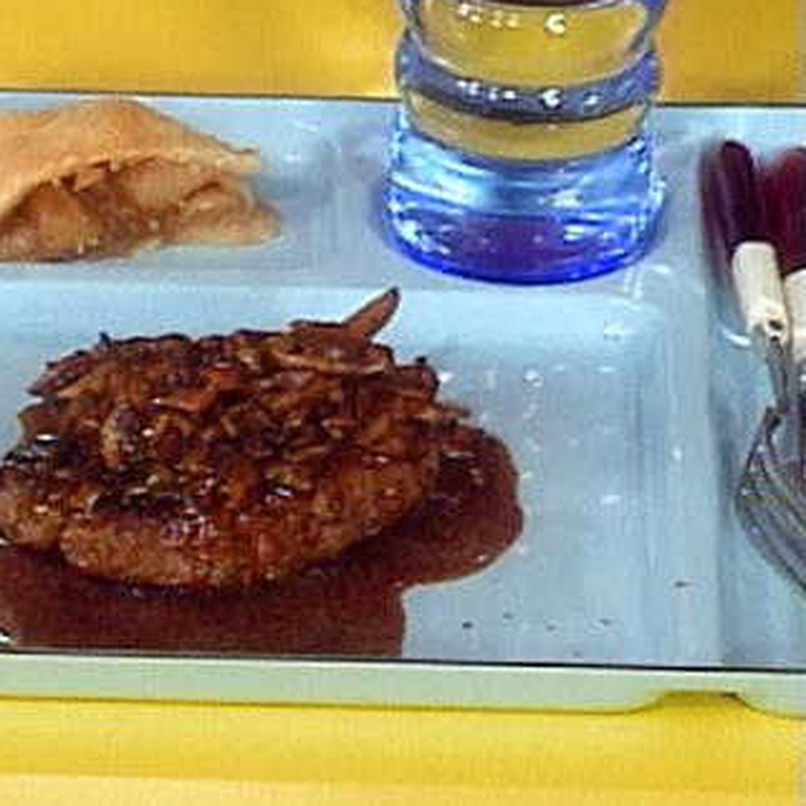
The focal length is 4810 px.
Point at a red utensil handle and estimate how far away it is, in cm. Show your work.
Location: (733, 195)
Endpoints: (723, 142), (741, 243)
Size in the image = sqrt((741 - 723)^2 + (243 - 142)^2) = 103 px
Actual size: about 2.3 cm
Distance from the camera = focal length * actual size / size in the image = 4810 * 2.3 / 103 = 107.4 cm
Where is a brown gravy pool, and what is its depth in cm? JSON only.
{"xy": [228, 620], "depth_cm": 99.3}
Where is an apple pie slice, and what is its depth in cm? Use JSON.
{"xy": [59, 183], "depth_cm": 110.1}
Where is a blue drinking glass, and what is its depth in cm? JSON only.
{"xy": [531, 29], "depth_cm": 108.9}
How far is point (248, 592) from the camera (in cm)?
99.9
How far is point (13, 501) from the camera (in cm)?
101.0
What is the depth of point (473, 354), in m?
1.081
